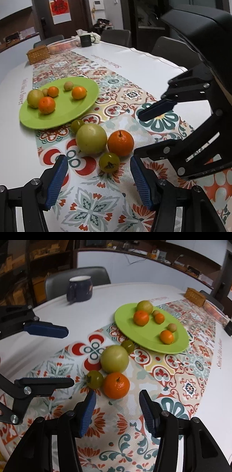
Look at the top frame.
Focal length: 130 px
How far should the jaws open to grab the small green fruit at <109, 161>? Answer in mm.
Approx. 29 mm.
Measure the width of the big pale-green apple-like fruit at <91, 138> from the image. Answer in mm.
Approx. 47 mm.
